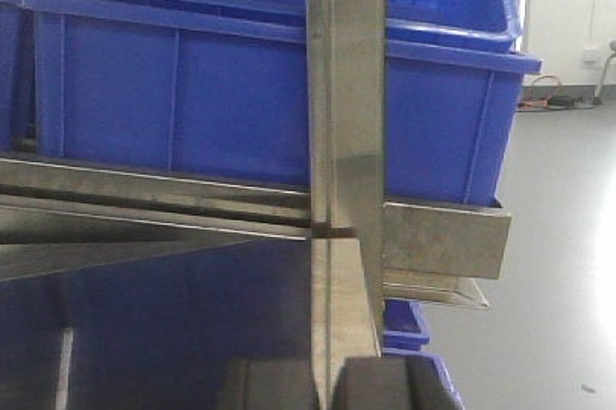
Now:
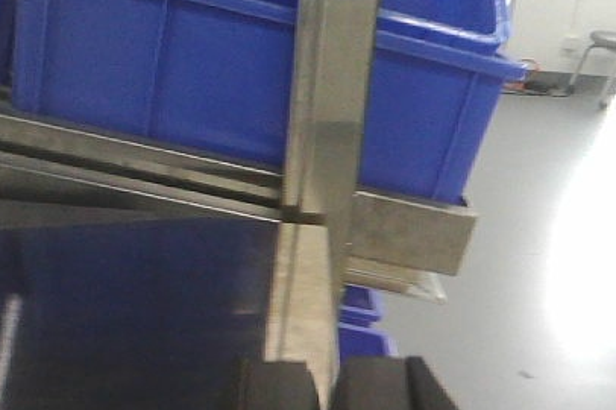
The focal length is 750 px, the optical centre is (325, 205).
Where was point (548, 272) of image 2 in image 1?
[595, 283]
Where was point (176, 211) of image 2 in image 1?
[208, 239]
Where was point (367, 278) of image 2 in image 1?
[408, 291]
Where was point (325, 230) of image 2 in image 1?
[357, 241]
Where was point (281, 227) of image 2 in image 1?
[313, 243]
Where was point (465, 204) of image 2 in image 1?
[498, 205]
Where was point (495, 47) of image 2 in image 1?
[509, 45]
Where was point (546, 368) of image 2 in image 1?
[606, 380]
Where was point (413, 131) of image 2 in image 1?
[436, 136]
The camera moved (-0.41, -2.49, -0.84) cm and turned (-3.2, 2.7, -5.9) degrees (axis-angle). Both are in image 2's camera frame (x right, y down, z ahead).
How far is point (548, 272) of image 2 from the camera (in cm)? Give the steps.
In image 1: (595, 283)
Lens distortion: small
Corrected for the turn = (595, 283) rotated by (3.2, -2.7, 5.9) degrees = (547, 265)
Parallax in y = 265 - 272 = -7 px, too small to triangulate
Depth ≈ 230.4 cm
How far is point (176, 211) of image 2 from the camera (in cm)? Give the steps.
In image 1: (208, 239)
Lens distortion: small
Corrected for the turn = (208, 239) rotated by (3.2, -2.7, 5.9) degrees = (171, 183)
Parallax in y = 183 - 211 = -28 px
Pixels from centre = 183 - 205 = -22 px
Depth = (focal length · move down - pixels from centre · move ahead) / parallax = (750 · (-2.49) - (-22) · (-0.84)) / (-28) = (-1867.5 - 18.48) / (-28) = -1885.98 / (-28) = 67.4 cm
